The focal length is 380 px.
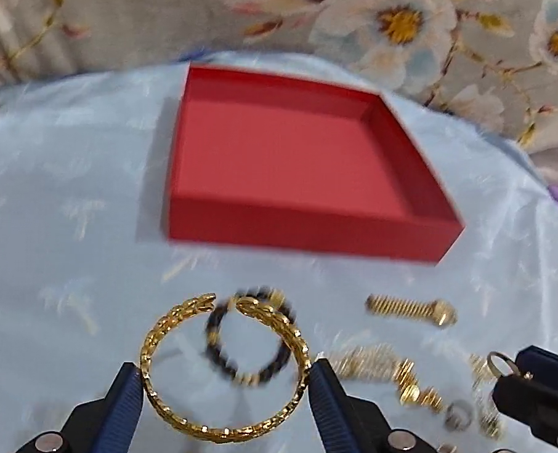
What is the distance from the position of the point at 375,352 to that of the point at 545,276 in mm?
294

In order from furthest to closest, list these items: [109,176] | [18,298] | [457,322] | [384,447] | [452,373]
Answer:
[109,176] → [457,322] → [452,373] → [18,298] → [384,447]

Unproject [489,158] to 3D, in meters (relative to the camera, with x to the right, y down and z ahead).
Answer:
(0.324, -0.110, 0.512)

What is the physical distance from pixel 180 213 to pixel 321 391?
0.180m

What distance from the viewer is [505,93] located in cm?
55.4

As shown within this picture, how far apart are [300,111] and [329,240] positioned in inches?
9.31

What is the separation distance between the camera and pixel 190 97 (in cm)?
43.0

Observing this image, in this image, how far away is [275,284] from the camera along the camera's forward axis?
0.861 ft

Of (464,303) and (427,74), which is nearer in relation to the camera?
(464,303)

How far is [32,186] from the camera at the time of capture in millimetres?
291

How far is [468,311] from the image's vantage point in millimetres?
289

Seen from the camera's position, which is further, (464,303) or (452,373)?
(464,303)

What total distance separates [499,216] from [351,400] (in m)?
0.433

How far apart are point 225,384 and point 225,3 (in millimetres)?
461

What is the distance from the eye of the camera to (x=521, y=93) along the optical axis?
0.547m

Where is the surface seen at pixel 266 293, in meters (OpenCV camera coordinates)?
(-0.008, 0.045, 0.250)

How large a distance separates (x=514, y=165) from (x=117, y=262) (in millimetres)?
614

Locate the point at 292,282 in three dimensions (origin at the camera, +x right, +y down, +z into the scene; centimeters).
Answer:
(1.0, 4.0, 26.8)

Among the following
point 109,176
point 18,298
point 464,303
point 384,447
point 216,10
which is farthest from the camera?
point 216,10

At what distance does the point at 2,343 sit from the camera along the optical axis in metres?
0.170

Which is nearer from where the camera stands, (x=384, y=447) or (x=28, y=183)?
(x=384, y=447)

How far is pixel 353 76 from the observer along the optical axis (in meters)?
0.524

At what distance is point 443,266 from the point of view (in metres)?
0.328
